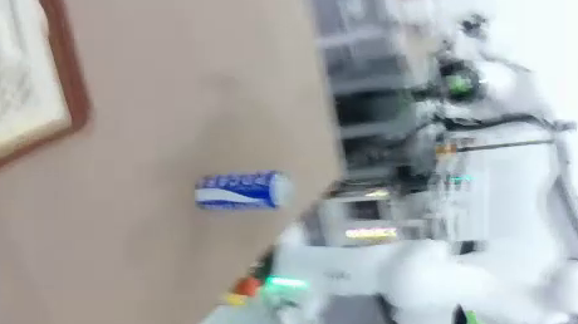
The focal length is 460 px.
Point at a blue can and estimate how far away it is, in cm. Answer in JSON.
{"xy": [260, 189], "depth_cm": 60.0}
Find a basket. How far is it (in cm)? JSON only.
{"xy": [23, 113], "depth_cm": 27.0}
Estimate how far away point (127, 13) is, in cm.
52.3
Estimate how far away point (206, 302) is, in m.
0.670
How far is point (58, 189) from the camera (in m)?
0.450
